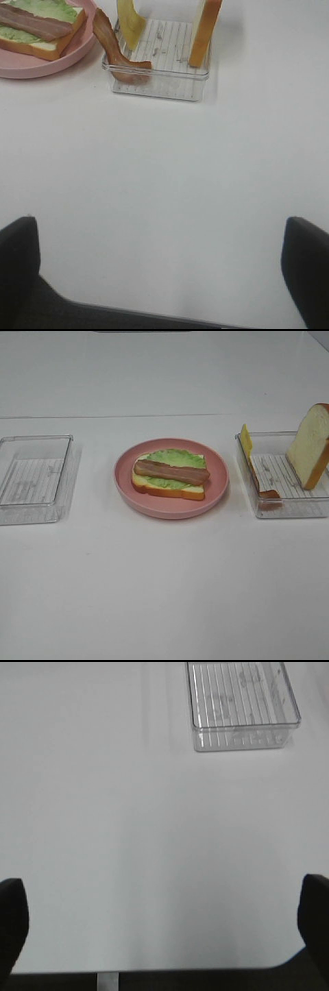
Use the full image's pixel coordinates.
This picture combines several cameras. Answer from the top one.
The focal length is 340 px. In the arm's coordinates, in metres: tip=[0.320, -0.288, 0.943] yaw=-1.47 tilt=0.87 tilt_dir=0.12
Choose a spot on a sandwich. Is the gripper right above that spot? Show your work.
Sandwich: at (32, 29)
Going straight down, the gripper lands at: (161, 303)
Offset right in the image ≈ -0.174 m
Offset up in the image ≈ 0.342 m
Image right, in the arm's axes = (cos(yaw), sin(yaw)) = (cos(-1.47), sin(-1.47)) = (0.101, -0.995)
Image up, in the arm's axes = (-sin(yaw), cos(yaw)) = (0.995, 0.101)
Move = offset right × image right + offset up × image up = -0.174 × (0.101, -0.995) + 0.342 × (0.995, 0.101) = (0.323, 0.208) m
Target = tip + move = (0.320, -0.288) + (0.323, 0.208) = (0.643, -0.080) m
Length of the move = √(0.323² + 0.208²) = 0.384 m
Lined up (within 0.02 m)? 0.384 ≥ 0.02, so no
